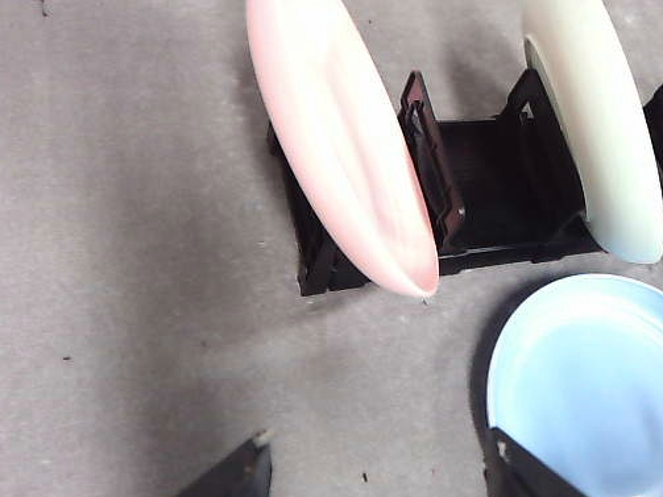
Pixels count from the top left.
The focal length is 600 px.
What is the forward (approach-axis) distance from the jaw tips to the pale cream plate @ (595, 120) (inches)? Answer in JSON.
Answer: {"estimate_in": 8.2}
Do we move right or left to line up with the pale cream plate @ (595, 120)? Answer in JSON.
Answer: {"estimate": "right"}
vertical distance from gripper axis to the pale cream plate @ (595, 120) (tool frame) (inches)? Answer in JSON. Use signs: + is up.
Answer: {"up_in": 2.1}
